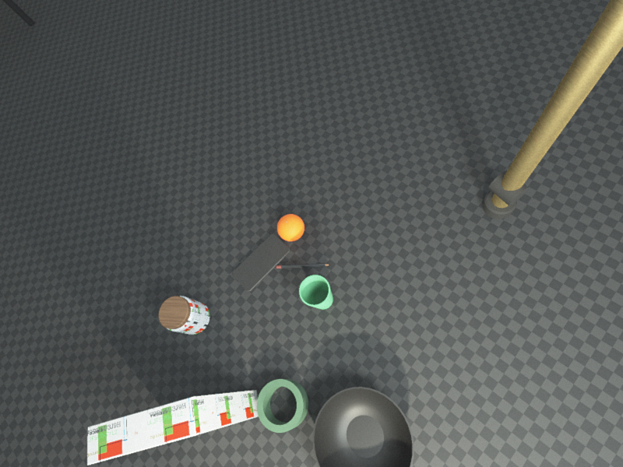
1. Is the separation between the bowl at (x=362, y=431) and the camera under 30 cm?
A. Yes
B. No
B. No
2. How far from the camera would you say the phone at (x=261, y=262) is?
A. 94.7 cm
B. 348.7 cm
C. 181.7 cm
A. 94.7 cm
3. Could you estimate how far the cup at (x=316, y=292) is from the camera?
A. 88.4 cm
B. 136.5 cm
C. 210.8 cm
A. 88.4 cm
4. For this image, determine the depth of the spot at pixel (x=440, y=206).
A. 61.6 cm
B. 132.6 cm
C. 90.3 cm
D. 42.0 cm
C. 90.3 cm
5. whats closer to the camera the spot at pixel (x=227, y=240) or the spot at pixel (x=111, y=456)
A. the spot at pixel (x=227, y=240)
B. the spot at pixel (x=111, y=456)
B. the spot at pixel (x=111, y=456)
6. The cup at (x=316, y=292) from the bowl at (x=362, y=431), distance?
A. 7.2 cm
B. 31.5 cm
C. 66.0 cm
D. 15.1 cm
B. 31.5 cm
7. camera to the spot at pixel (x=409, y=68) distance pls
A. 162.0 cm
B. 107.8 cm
B. 107.8 cm
